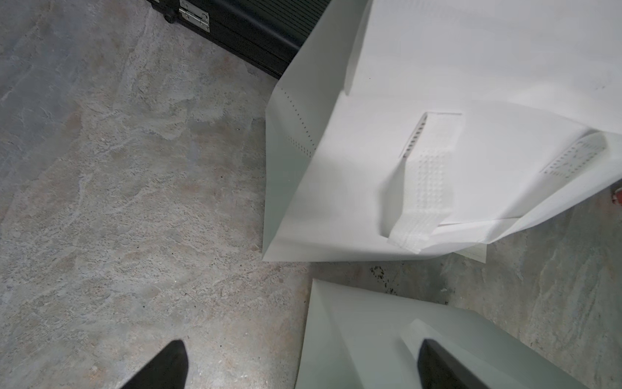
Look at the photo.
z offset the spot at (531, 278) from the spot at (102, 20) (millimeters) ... 135
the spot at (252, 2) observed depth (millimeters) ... 268
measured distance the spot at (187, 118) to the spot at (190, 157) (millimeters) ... 43
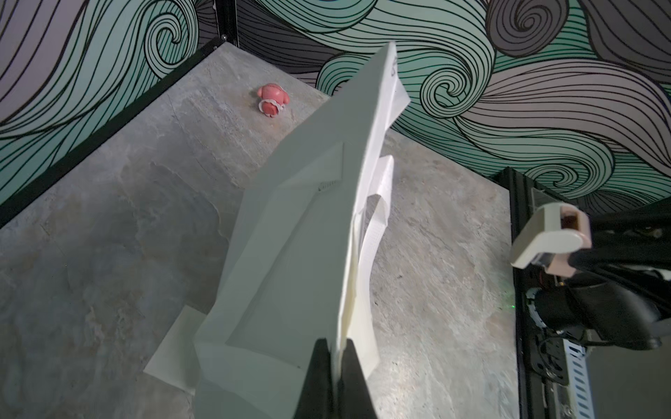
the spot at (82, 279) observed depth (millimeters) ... 271
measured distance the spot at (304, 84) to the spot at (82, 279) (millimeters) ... 469
